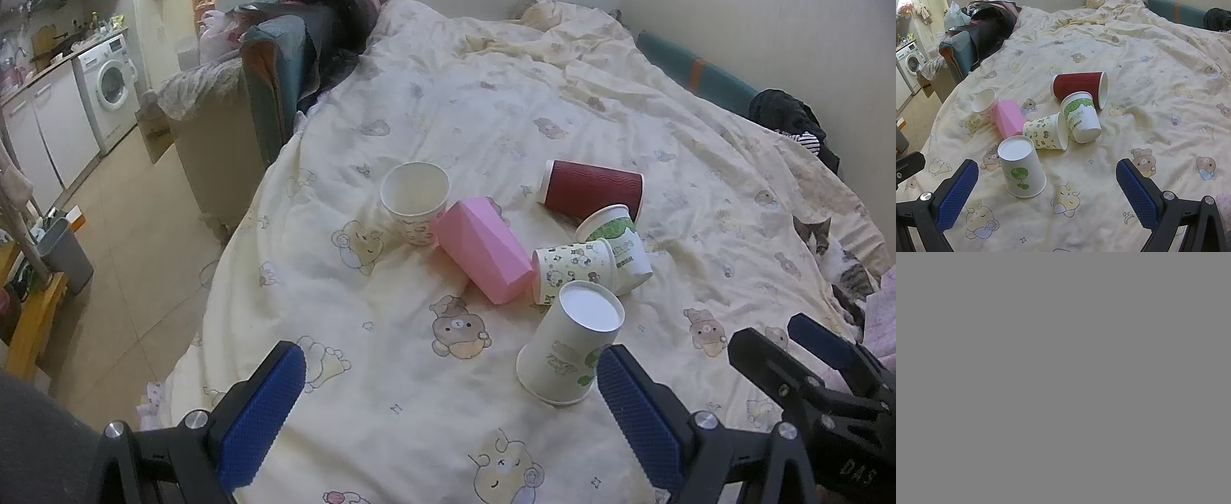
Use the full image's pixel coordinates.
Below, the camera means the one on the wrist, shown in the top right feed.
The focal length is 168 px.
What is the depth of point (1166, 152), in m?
0.246
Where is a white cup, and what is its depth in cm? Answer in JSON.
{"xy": [984, 101], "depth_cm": 38.1}
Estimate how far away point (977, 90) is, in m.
0.485
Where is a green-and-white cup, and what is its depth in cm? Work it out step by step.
Pixel: (1082, 117)
Edge pixels: (1073, 92), (1087, 142)
Size in the image = sqrt((1087 - 1073)^2 + (142 - 92)^2) = 52 px
Physical size: about 9.9 cm
Distance from the camera = focal length * physical size / size in the image = 168 * 9.9 / 52 = 32.0 cm
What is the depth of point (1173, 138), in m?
0.263
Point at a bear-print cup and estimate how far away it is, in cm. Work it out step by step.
Pixel: (1047, 130)
Edge pixels: (1041, 117), (1050, 149)
Size in the image = sqrt((1050 - 1041)^2 + (149 - 117)^2) = 33 px
Physical size: about 5.9 cm
Distance from the camera = focal length * physical size / size in the image = 168 * 5.9 / 33 = 30.0 cm
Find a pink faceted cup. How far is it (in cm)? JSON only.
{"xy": [1008, 120], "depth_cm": 33.0}
